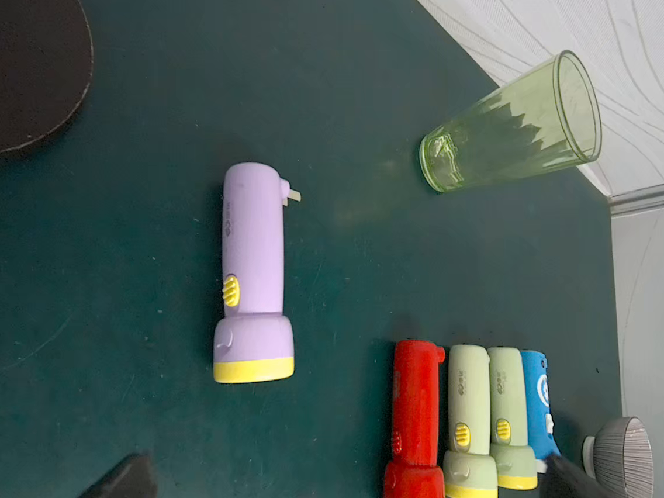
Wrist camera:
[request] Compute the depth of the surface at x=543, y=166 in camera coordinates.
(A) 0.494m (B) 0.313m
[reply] B
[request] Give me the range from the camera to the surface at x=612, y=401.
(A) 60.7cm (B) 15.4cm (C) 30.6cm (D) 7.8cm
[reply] A
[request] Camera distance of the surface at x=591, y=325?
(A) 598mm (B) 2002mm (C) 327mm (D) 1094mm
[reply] A
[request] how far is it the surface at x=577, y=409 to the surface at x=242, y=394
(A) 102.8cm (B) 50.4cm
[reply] B
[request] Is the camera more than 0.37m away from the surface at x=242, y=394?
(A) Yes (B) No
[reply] B
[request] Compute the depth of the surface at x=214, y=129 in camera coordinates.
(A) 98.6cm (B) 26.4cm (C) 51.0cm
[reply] B
